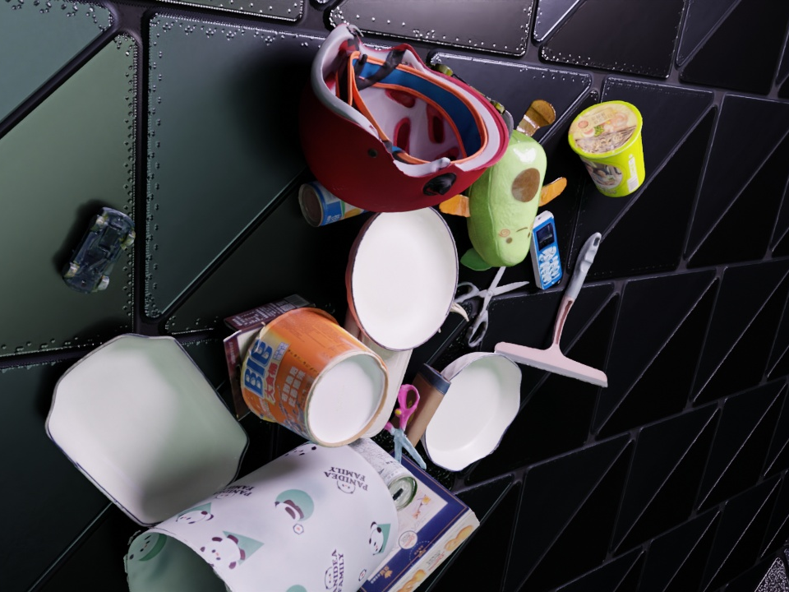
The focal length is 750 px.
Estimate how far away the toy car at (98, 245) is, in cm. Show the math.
Opposite edges: (124, 213), (79, 291)
Physical size across the line of sight ≈ 9.1 cm
Size in the image = sqrt((124 - 79)^2 + (291 - 213)^2) = 90 px
Distance = focal length * physical size / size in the image = 750 * 9.1 / 90 = 75.8 cm
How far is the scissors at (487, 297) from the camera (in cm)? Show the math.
Opposite edges: (526, 281), (472, 348)
Physical size across the line of sight ≈ 13.4 cm
Size in the image = sqrt((526 - 472)^2 + (348 - 281)^2) = 86 px
Distance = focal length * physical size / size in the image = 750 * 13.4 / 86 = 116.9 cm
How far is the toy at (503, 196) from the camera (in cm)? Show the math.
Opposite edges: (548, 102), (446, 214)
Physical size across the line of sight ≈ 21.3 cm
Size in the image = sqrt((548 - 446)^2 + (214 - 102)^2) = 151 px
Distance = focal length * physical size / size in the image = 750 * 21.3 / 151 = 105.8 cm
